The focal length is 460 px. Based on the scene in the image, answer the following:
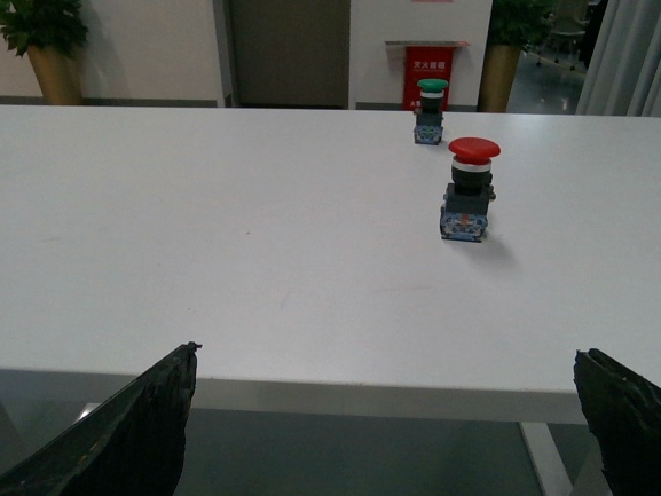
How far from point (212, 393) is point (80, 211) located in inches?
10.76

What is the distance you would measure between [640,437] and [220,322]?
24.1 cm

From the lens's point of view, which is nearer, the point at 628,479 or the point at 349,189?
the point at 628,479

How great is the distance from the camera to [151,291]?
315mm

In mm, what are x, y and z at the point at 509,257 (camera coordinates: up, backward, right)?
(-7, -346, 137)

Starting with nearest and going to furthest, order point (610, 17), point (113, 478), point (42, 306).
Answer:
point (113, 478), point (42, 306), point (610, 17)

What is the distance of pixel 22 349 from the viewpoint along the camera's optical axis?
0.268m

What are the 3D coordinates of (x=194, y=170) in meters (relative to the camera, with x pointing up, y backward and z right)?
(0.087, -0.517, -0.153)

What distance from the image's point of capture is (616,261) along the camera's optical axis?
1.112 ft

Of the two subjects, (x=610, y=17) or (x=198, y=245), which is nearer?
(x=198, y=245)

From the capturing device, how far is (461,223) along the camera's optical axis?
355mm

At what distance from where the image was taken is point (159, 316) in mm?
291

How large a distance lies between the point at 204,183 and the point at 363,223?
0.186 m

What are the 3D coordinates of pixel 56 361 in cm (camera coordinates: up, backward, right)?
(-6.4, -25.8, -15.5)

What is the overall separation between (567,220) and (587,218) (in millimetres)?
21

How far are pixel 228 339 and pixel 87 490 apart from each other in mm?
210

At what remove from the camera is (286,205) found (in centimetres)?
43.2

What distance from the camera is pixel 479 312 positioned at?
0.948 feet

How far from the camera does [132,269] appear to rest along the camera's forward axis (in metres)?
0.339

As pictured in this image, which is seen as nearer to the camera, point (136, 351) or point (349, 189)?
point (136, 351)

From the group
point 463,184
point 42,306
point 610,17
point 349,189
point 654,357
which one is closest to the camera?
point 654,357

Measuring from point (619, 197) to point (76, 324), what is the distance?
1.582 ft

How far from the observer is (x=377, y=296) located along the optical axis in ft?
1.000
